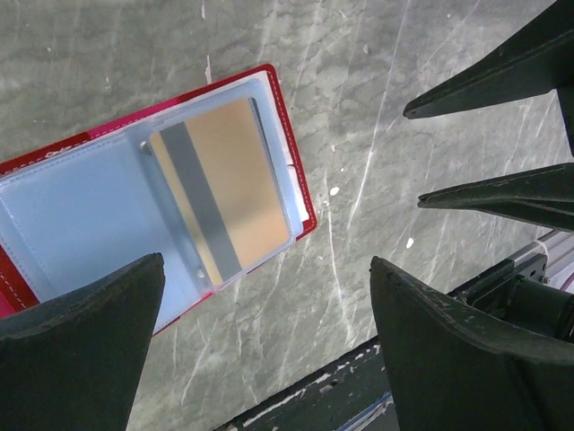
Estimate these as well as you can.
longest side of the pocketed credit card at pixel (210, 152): 8 centimetres
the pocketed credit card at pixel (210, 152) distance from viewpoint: 19 centimetres
